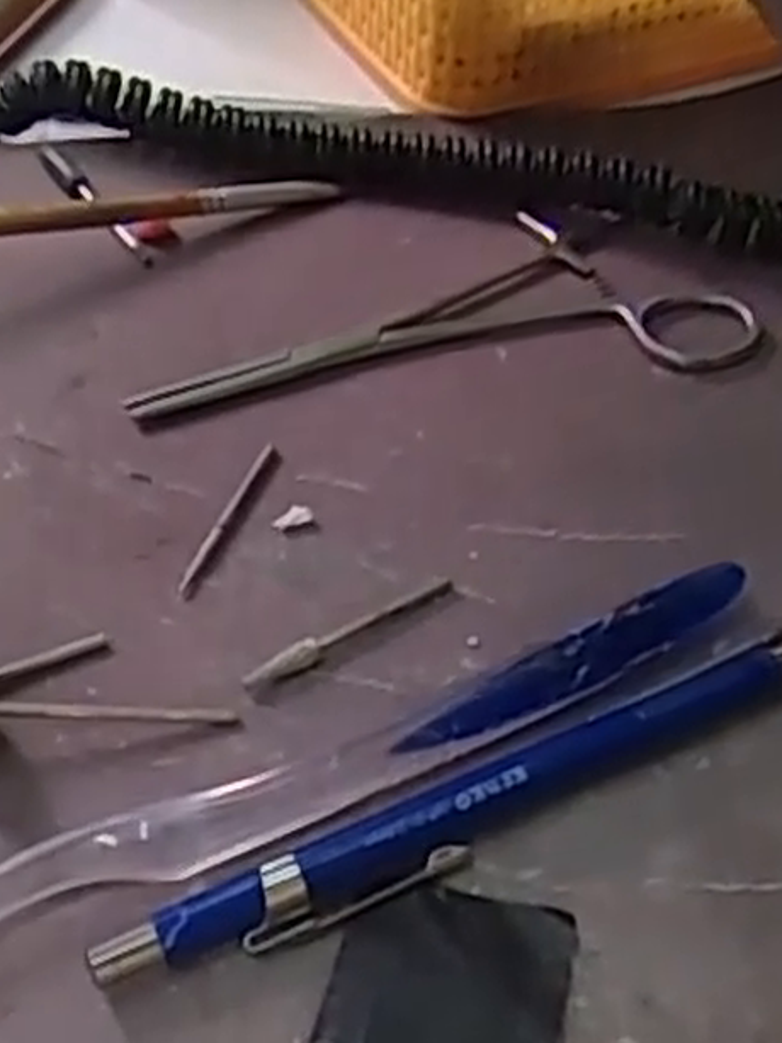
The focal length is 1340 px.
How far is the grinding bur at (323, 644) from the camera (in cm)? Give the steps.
Edge pixels: (241, 685), (452, 581)
True size ≈ 4.2 cm
Apparent size = √((452 − 241)² + (685 − 581)²) = 235 px
Depth = focal length × true size / apparent size = 1340 × 4.2 / 235 = 23.9 cm
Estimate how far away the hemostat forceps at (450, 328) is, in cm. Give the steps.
Edge pixels: (125, 401), (763, 344)
True size ≈ 14.4 cm
Apparent size = √((763 − 125)² + (401 − 344)²) = 641 px
Depth = focal length × true size / apparent size = 1340 × 14.4 / 641 = 30.1 cm
